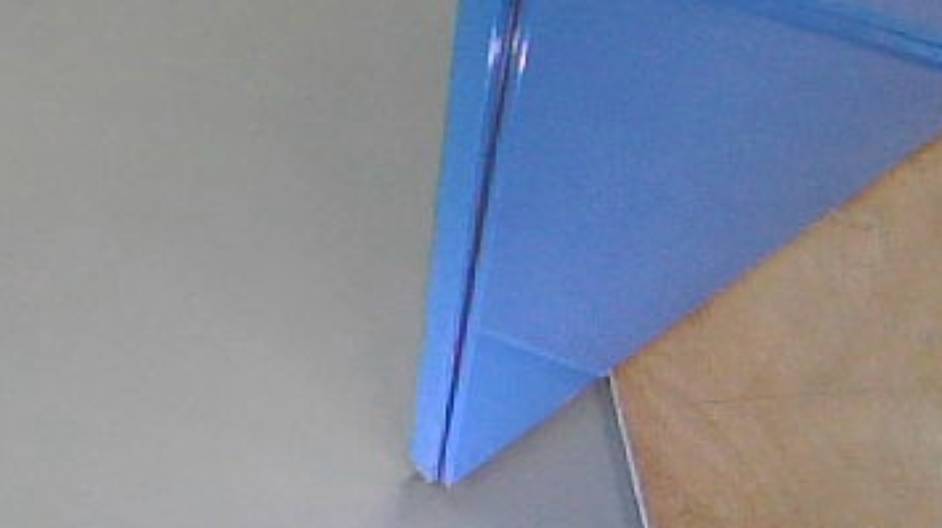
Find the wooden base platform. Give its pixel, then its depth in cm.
(916, 476), 132.0 cm
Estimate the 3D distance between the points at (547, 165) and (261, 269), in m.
0.630
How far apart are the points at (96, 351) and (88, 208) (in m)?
0.193
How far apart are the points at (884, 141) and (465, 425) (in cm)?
66.6
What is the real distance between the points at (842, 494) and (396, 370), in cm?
46.7
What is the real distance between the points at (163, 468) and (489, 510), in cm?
33.7
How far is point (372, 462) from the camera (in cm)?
135.7
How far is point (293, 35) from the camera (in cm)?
173.6
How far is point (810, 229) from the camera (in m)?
1.517
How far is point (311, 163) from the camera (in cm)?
160.0
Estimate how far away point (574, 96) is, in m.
0.895
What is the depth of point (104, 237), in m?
1.535
